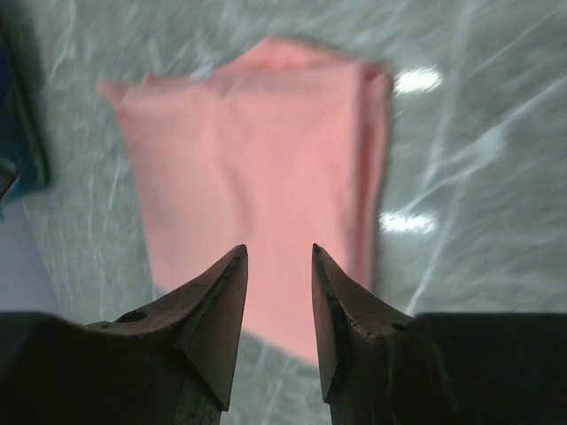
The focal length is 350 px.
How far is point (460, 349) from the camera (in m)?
0.032
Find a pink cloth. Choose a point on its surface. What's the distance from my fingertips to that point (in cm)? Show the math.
Where the fingertips would meet: at (278, 254), depth ≈ 14.9 cm
Pink cloth: at (259, 155), depth ≈ 24.6 cm
Forward = object depth - fingertip depth = 24.6 - 14.9 = 9.7 cm
Right of the fingertips ≈ -1.7 cm
Down from the fingertips ≈ -5.7 cm
Total distance = sqrt(forward^2 + right^2 + down^2) = sqrt(9.7^2 + (-1.7)^2 + (-5.7)^2) = 11.4 cm
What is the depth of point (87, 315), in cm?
61.6
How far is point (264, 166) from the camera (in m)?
0.249
